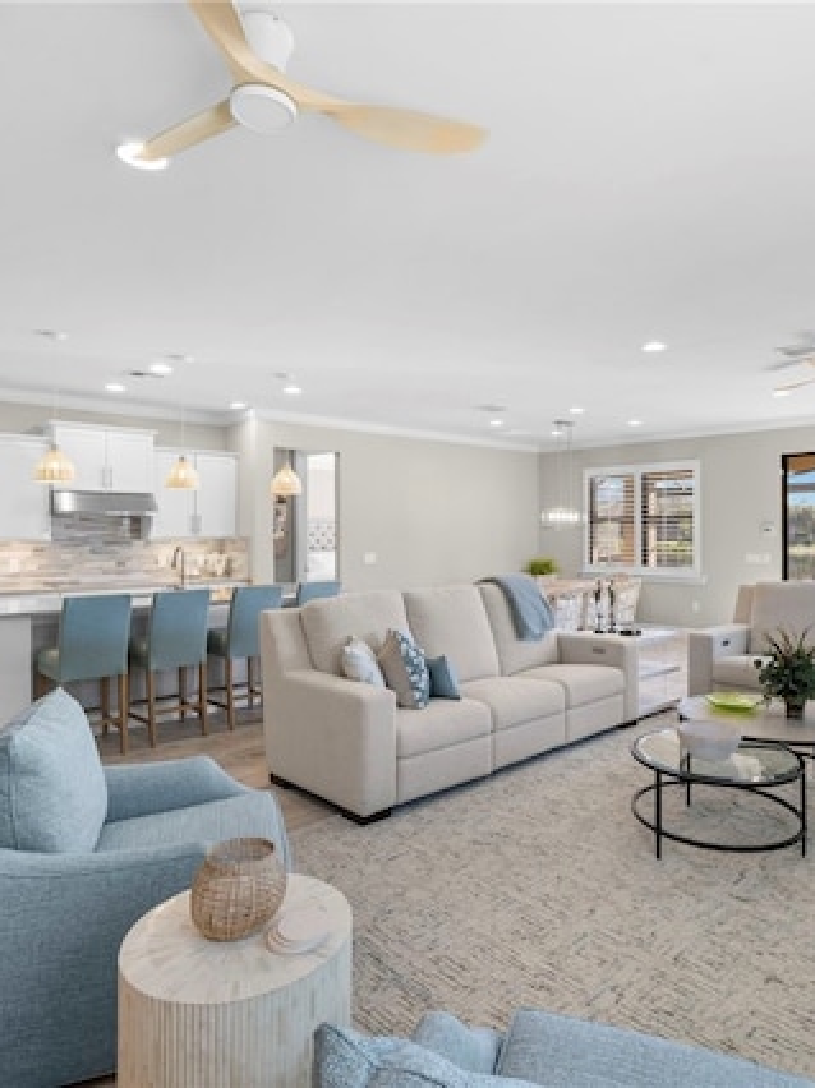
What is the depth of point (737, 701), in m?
3.595
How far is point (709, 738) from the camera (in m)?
3.010
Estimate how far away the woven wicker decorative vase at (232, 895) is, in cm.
140.9
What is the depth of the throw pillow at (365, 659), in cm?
357.5
